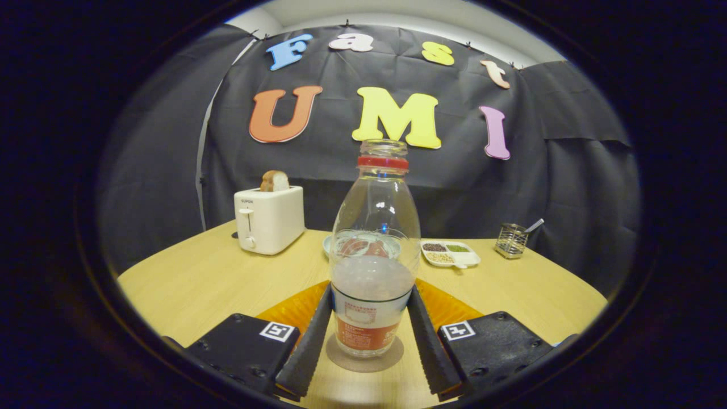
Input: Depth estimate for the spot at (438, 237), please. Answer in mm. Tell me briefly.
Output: About 720 mm.
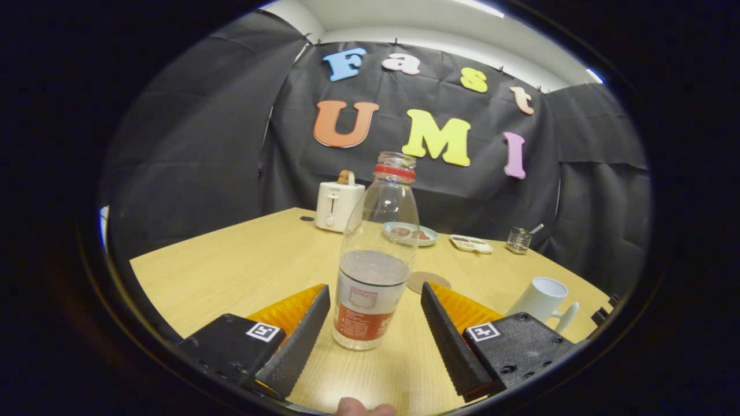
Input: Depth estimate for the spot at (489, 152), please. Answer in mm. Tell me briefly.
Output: About 809 mm.
